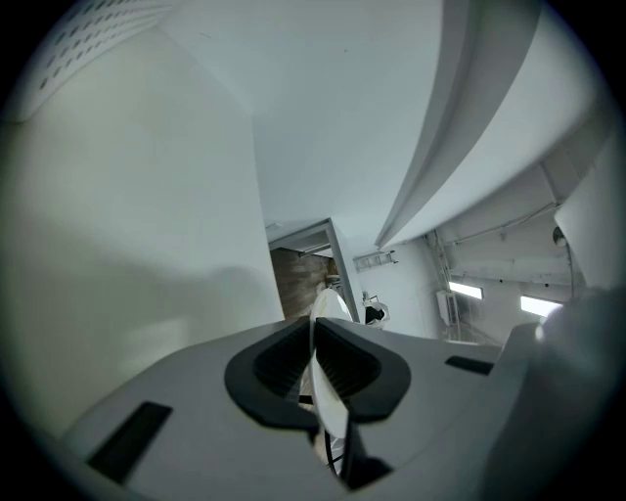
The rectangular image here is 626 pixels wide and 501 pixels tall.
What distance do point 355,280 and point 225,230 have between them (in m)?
1.435

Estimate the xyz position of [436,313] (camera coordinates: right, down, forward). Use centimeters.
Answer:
(382.3, 204.6, 349.8)

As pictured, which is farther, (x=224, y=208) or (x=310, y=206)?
(x=310, y=206)

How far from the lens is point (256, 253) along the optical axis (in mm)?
200

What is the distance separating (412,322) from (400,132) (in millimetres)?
5056

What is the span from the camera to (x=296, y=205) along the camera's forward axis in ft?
2.786

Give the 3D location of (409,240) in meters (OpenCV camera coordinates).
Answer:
(3.005, -0.218, 4.078)

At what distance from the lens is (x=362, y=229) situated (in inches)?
72.52

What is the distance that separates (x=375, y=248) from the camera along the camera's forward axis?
4.099 meters

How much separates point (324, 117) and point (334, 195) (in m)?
0.500

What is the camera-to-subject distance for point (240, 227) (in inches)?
7.23

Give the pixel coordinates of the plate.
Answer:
[329, 411]

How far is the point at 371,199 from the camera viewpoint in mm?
1005

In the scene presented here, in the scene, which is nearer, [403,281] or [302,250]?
[302,250]

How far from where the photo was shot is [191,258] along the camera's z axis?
11.1cm

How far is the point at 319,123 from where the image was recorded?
0.367 m

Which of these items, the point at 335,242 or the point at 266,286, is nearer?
the point at 266,286

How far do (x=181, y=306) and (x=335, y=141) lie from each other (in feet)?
1.921
